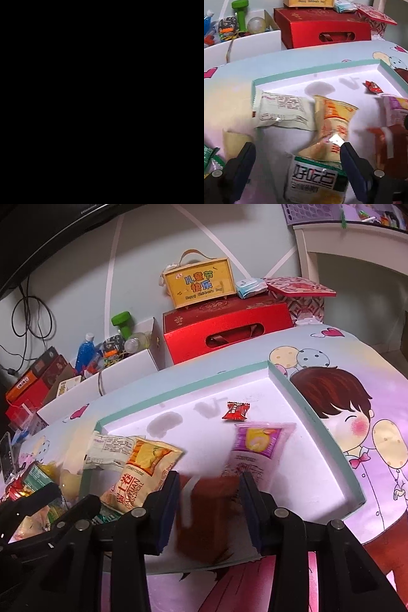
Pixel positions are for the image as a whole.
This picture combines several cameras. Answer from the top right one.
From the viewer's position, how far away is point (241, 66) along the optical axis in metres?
0.306

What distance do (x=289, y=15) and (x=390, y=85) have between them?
15.37 inches

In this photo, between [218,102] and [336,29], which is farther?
[336,29]

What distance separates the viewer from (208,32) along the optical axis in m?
0.447

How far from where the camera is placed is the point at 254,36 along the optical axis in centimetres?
33.6

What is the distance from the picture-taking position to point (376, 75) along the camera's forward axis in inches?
12.26

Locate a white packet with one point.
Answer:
(283, 109)

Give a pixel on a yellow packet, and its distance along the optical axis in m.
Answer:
(333, 119), 0.171 m

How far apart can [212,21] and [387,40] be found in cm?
113.7

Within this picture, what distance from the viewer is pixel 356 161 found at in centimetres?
8.7

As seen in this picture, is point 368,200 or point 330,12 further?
point 330,12

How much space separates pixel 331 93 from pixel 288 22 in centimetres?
28.6

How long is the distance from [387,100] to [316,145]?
153mm

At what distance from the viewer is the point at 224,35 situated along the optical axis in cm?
45.6

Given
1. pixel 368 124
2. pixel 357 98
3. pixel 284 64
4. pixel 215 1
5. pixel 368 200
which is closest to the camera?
pixel 368 200

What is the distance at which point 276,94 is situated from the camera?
217 mm

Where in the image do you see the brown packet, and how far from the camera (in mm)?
[392,148], 159 mm

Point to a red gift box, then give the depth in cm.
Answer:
(321, 26), 42.9 cm

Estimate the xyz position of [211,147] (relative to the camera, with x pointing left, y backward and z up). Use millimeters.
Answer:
(139, -177, -66)

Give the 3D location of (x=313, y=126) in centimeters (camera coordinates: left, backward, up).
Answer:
(-1.1, -20.9, -3.5)

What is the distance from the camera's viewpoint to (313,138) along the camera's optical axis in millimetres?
199
